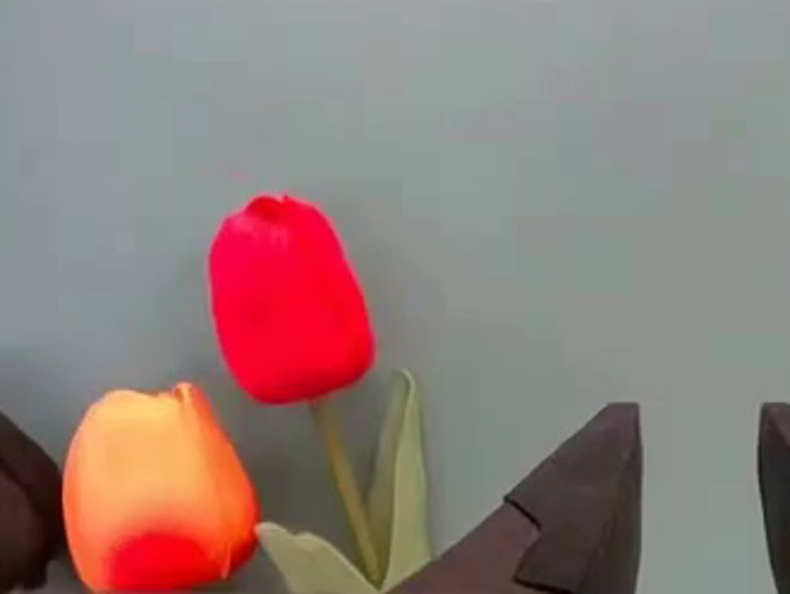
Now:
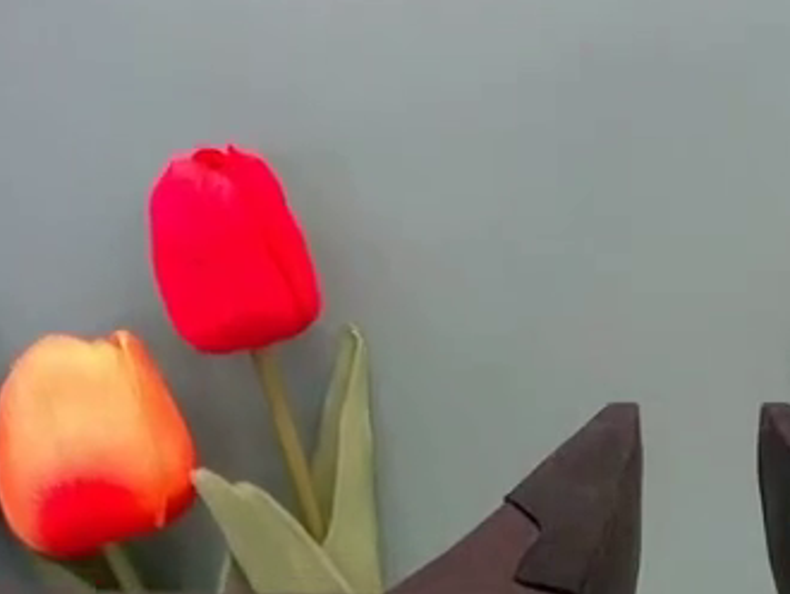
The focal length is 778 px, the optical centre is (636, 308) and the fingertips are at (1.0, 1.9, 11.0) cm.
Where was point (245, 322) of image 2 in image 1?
[302, 371]
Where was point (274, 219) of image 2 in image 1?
[330, 267]
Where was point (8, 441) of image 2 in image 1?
[77, 497]
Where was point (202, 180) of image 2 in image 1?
[260, 232]
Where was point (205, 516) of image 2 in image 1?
[268, 567]
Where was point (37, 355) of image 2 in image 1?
[102, 410]
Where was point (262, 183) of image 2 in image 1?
[317, 231]
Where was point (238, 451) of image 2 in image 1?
[298, 502]
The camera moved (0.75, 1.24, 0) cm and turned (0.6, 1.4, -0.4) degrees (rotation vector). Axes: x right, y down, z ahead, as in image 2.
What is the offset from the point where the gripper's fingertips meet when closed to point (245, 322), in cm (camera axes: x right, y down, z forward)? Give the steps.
In image 1: (302, 371)
Lens distortion: small
Corrected for the turn = (302, 371) rotated by (-0.6, -1.4, 0.4) degrees = (278, 378)
Disparity in y = 378 - 322 = 56 px
Pixels from centre = 378 - 308 = 70 px
Depth = (focal length · move down - pixels from centre · move ahead) / disparity = (778 · 1.24 - 70 · 0) / 56 = (964.72 - 0) / 56 = 964.72 / 56 = 17.2 cm
Right of the camera = (x - centre x) · depth / focal length = (245 - 636) · 17.2 / 778 = -8.6 cm
Down from the camera = (y - centre y) · depth / focal length = (322 - 308) · 17.2 / 778 = 0.3 cm
From the fingertips = (right, down, depth) - fingertips = (-8.6, 0.3, 17.2) - (1.0, 1.9, 11.0) = (-9.6, -1.6, 6.2) cm
If I closed now, would that point be between the fingertips? no
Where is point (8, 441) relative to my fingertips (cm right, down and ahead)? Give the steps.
In image 1: (77, 497)
Lens distortion: small
Corrected for the turn = (77, 497) rotated by (-0.6, -1.4, 0.4) degrees = (45, 505)
Disparity in y = 505 - 441 = 64 px
Pixels from centre = 505 - 308 = 197 px
Depth = (focal length · move down - pixels from centre · move ahead) / disparity = (778 · 1.24 - 197 · 0) / 64 = (964.72 - 0) / 64 = 964.72 / 64 = 15.1 cm
Right of the camera ≈ -12.4 cm
Down from the camera ≈ 2.6 cm
From the fingertips = (right, down, depth) - fingertips = (-12.4, 2.6, 15.1) - (1.0, 1.9, 11.0) = (-13.4, 0.7, 4.1) cm
If I closed now, would that point be between the fingertips? no
